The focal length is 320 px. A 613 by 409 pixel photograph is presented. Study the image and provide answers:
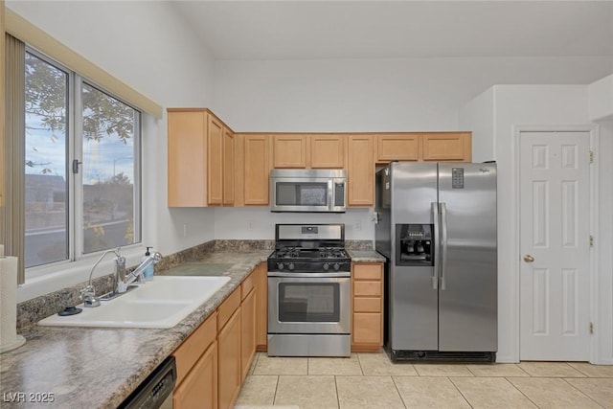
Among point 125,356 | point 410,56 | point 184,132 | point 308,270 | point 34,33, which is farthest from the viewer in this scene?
point 410,56

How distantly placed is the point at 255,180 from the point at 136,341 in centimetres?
247

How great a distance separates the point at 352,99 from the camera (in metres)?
3.82

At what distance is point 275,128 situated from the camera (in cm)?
384

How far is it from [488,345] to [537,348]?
51 centimetres

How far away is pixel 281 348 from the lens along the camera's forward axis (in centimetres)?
305

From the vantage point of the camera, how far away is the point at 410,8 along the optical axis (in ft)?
9.10

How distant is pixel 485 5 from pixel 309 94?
190 cm

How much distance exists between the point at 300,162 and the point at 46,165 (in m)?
2.30

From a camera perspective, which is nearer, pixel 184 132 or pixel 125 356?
pixel 125 356

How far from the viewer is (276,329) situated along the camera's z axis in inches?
121

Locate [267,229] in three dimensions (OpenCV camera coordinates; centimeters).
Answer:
(-47, 30, 383)

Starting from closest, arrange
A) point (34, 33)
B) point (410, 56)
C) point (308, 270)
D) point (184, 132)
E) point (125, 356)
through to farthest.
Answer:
point (125, 356) < point (34, 33) < point (184, 132) < point (308, 270) < point (410, 56)

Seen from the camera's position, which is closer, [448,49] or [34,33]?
[34,33]

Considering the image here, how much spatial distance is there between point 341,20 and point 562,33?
88.7 inches

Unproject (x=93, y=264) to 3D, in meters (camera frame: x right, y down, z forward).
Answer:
(-1.19, 0.34, 1.77)

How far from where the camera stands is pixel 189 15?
9.47ft

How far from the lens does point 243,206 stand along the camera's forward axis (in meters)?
3.57

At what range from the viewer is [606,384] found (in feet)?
8.50

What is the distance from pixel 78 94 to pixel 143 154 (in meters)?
0.72

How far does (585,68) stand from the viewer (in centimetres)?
371

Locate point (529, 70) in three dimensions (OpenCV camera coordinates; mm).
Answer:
(2625, -1581, 3732)

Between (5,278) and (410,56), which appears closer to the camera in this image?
(5,278)
